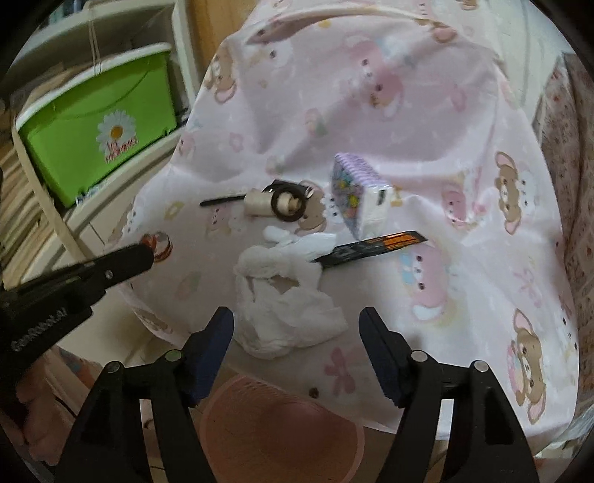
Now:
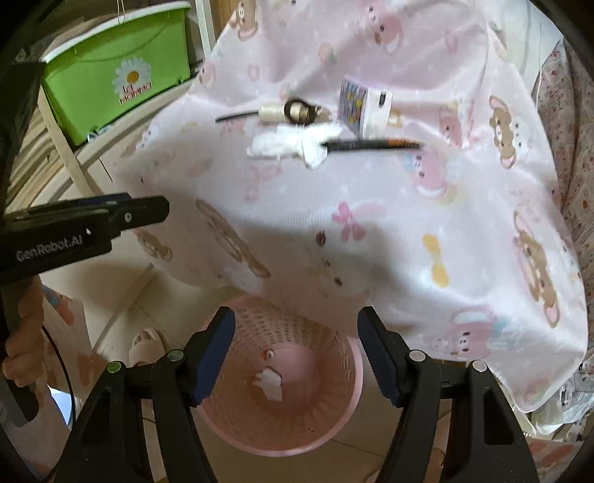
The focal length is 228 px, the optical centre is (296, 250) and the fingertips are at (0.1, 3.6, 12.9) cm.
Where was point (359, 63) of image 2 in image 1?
[352, 133]
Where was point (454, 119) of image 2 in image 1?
[459, 193]
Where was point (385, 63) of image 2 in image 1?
[383, 132]
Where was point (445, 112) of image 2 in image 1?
[449, 186]
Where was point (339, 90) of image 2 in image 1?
[332, 166]
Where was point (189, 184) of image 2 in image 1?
[180, 309]
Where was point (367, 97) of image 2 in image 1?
[363, 197]
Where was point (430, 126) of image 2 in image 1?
[432, 200]
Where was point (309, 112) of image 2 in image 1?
[299, 201]
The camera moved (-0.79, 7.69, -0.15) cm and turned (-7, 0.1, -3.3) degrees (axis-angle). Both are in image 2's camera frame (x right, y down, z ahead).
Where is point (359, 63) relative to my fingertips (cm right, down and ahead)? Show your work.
In image 1: (352, 133)
Lens distortion: too large to triangulate
Depth by eye ≈ 18.9 cm
Right of the camera ≈ 7.2 cm
Down from the camera ≈ -21.5 cm
From the fingertips = (right, down, depth) − fingertips = (7.2, -21.5, 18.9) − (0.1, 3.6, 12.9) = (7.1, -25.1, 6.0) cm
Between the fingers? no
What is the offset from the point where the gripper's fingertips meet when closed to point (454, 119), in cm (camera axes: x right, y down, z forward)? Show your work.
In image 1: (459, 193)
Lens distortion: too large to triangulate
Depth by eye ≈ 18.0 cm
Right of the camera ≈ 18.0 cm
Down from the camera ≈ -14.9 cm
From the fingertips = (right, down, depth) − fingertips = (18.0, -14.9, 18.0) − (0.1, 3.6, 12.9) = (17.9, -18.5, 5.1) cm
Between the fingers? no
